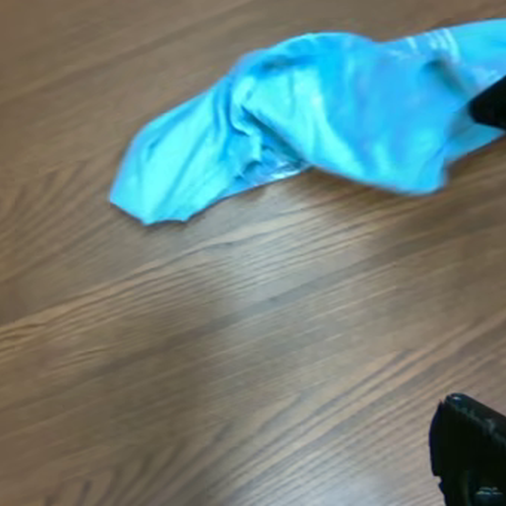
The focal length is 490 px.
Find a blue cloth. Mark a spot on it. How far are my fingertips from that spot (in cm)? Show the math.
Where the fingertips would meet: pixel (202, 410), depth ~ 9.5 cm
Blue cloth: pixel (340, 103), depth ~ 41.6 cm
Forward = object depth - fingertip depth = 41.6 - 9.5 = 32.1 cm
Right of the fingertips ~ 11.6 cm
Down from the fingertips ~ -15.1 cm
Distance = sqrt(forward**2 + right**2 + down**2) = sqrt(32.1**2 + 11.6**2 + (-15.1)**2) = 37.3 cm
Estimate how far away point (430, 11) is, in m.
0.486
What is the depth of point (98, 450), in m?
0.446
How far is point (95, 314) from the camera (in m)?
0.461
